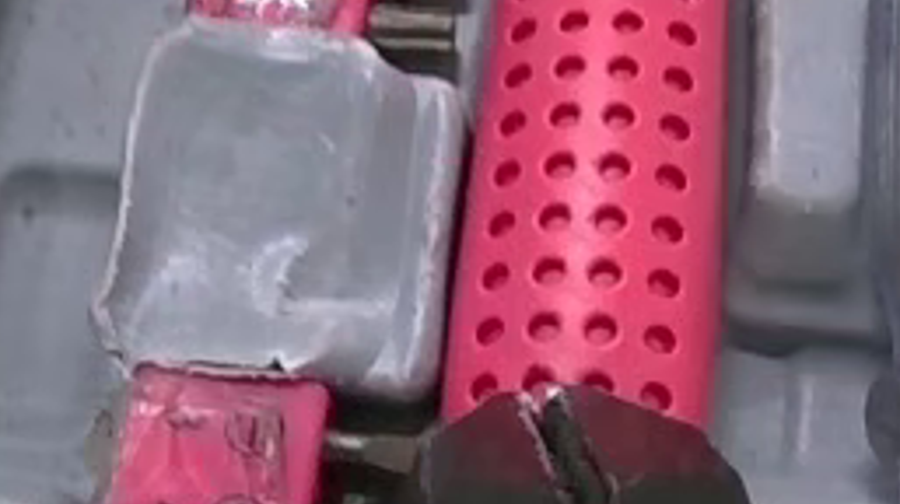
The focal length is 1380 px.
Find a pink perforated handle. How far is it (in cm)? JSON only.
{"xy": [604, 8], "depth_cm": 10.9}
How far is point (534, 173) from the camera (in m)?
0.106
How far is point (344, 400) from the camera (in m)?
0.105
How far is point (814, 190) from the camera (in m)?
0.110
